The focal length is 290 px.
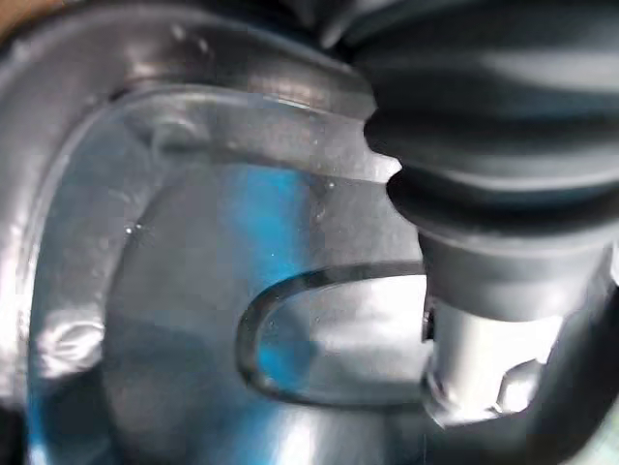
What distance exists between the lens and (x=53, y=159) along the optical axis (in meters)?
0.09

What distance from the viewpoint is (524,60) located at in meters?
0.07

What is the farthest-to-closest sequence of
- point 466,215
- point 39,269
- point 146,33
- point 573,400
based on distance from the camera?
point 573,400 > point 39,269 > point 146,33 > point 466,215

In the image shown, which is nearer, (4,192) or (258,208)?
(4,192)

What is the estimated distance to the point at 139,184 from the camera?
0.387ft

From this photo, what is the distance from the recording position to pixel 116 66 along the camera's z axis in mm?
91

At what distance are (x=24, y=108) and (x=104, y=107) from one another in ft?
0.07

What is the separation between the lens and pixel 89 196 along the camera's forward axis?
0.403 ft

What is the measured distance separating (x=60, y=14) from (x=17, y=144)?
1.54 inches

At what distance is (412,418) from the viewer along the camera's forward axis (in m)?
0.18

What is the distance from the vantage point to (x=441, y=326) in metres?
0.09

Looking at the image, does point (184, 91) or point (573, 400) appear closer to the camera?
point (184, 91)

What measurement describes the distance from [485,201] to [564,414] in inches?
7.68

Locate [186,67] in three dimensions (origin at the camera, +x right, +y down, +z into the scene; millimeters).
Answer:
(-45, -59, 98)

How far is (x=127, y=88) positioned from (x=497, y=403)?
0.527ft

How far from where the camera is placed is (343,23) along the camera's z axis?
0.205ft

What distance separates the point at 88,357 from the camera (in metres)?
0.14

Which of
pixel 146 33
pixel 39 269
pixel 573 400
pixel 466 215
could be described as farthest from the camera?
pixel 573 400

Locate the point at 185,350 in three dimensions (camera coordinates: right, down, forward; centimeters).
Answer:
(-6.4, 5.1, 14.1)

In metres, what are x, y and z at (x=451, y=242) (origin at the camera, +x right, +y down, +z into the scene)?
(0.031, 0.000, 0.068)

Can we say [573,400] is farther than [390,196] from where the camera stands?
Yes

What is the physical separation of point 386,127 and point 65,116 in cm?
10.0

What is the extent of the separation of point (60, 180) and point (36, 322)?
6.9 centimetres
